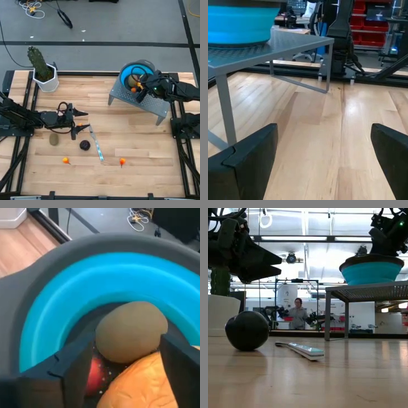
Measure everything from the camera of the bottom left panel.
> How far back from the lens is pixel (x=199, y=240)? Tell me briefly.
The distance from the camera to pixel (x=199, y=240) is 214.8cm.
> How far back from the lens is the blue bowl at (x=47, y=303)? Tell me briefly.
The distance from the camera to the blue bowl at (x=47, y=303) is 14.0cm.
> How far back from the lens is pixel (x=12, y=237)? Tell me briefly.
The distance from the camera to pixel (x=12, y=237) is 49.2cm.
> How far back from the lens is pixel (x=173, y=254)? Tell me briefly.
The distance from the camera to pixel (x=173, y=254) is 17.3cm.
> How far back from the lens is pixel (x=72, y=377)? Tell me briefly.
The distance from the camera to pixel (x=72, y=377) is 7.1cm.
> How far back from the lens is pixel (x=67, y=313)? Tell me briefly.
The distance from the camera to pixel (x=67, y=313) is 16.3cm.
